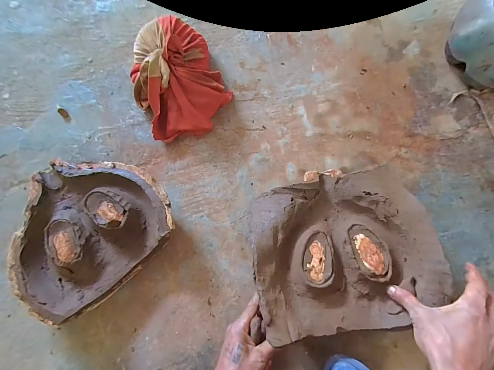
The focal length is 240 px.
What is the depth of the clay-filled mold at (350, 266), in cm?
41.2
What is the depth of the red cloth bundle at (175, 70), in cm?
50.9
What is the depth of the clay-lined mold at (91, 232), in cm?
45.6
